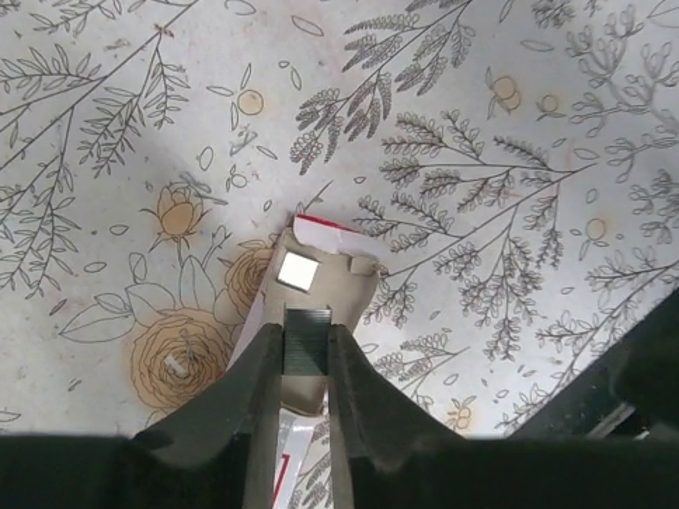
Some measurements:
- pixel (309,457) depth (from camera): 207 mm
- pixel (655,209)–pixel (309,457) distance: 177 mm
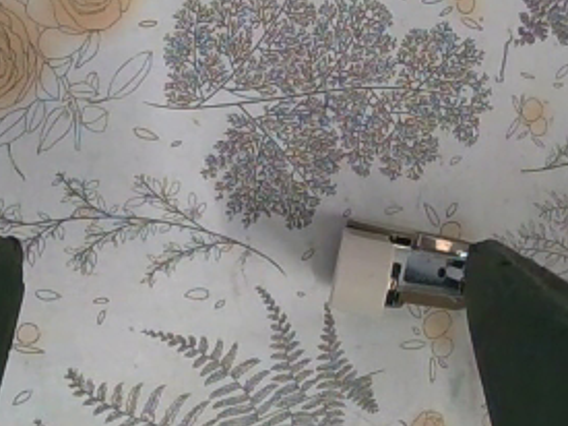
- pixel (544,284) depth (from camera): 118 mm
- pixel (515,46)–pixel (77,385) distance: 210 mm
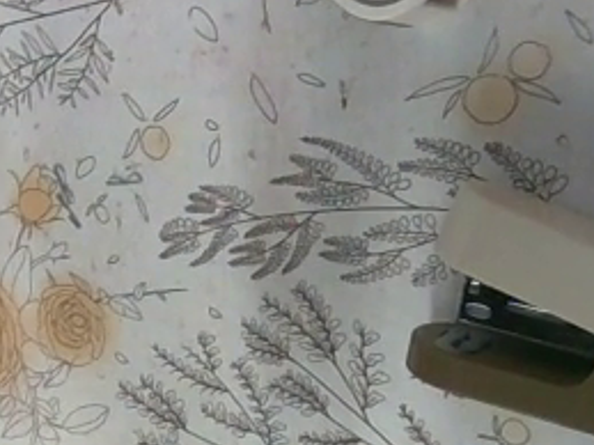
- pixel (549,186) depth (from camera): 202 mm
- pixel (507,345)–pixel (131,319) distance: 114 mm
